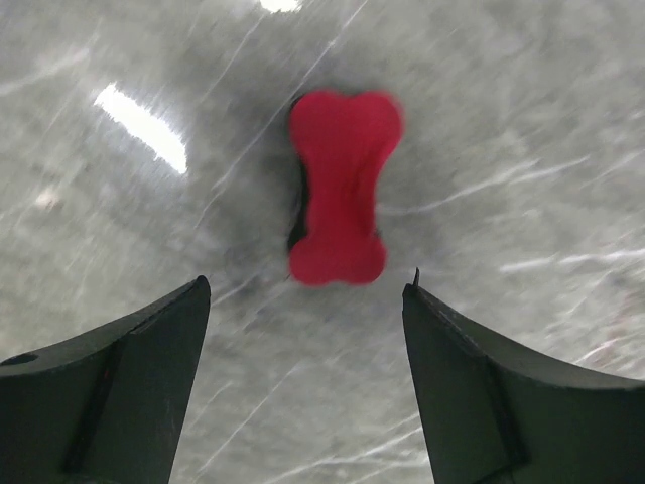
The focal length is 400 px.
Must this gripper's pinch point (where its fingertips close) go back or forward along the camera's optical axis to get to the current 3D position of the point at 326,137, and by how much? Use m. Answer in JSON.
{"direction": "back", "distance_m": 0.021}

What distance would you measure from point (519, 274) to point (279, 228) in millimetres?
115

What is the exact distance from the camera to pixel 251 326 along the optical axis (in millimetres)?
184

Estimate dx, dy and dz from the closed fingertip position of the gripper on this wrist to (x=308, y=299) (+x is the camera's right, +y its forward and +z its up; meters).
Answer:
(0.000, 0.031, -0.008)

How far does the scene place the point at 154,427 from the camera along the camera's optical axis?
102mm

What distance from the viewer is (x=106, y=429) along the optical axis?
0.080m

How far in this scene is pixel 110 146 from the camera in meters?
0.144

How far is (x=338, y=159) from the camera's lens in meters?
0.131

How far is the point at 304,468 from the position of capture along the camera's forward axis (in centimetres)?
23.1

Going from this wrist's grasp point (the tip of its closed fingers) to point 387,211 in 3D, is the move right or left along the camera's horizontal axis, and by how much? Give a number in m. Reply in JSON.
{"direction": "right", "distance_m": 0.034}

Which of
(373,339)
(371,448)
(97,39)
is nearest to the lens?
(97,39)

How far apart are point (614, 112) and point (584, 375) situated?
136mm

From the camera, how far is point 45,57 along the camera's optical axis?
13.0 centimetres

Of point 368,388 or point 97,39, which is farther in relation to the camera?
point 368,388

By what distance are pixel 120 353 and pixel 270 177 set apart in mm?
89

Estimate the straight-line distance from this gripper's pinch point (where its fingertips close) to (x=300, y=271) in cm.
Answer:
0.8

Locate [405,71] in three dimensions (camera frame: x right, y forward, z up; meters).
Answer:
(0.031, 0.142, 0.063)

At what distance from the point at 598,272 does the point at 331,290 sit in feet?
0.426

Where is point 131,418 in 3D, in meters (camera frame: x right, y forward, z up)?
(-0.044, 0.090, -0.040)

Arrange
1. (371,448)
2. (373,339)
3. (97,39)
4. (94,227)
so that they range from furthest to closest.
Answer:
(371,448)
(373,339)
(94,227)
(97,39)

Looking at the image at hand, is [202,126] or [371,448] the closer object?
[202,126]

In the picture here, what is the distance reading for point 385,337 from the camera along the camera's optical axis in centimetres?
19.4

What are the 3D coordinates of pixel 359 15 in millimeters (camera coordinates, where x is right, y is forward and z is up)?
(13, 133, 78)

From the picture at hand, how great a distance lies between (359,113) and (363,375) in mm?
134

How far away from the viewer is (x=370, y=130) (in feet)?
0.427

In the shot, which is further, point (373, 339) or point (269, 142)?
point (373, 339)

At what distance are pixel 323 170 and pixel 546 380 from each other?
0.091 m
